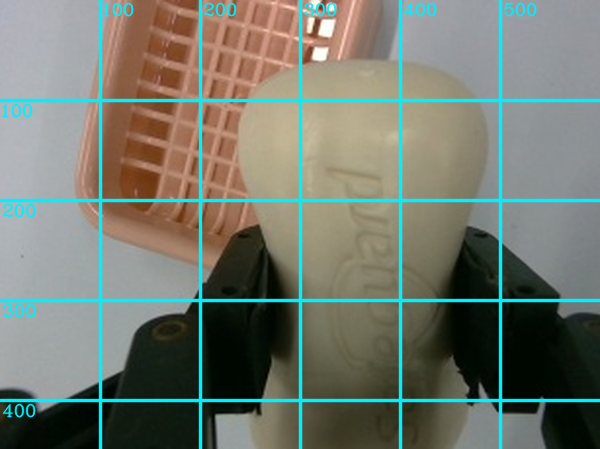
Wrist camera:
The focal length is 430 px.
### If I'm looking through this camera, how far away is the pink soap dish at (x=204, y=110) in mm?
About 162 mm.

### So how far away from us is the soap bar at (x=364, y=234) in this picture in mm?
About 75 mm.

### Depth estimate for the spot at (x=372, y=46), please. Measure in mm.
About 159 mm.

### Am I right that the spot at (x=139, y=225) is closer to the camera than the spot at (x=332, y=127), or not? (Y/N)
N.

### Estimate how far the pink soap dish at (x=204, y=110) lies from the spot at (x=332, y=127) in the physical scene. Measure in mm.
About 102 mm.

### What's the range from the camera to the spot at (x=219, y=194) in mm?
About 163 mm.

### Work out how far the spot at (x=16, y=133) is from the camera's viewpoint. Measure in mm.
About 198 mm.

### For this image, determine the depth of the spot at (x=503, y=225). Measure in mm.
About 158 mm.

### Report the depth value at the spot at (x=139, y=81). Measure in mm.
About 160 mm.

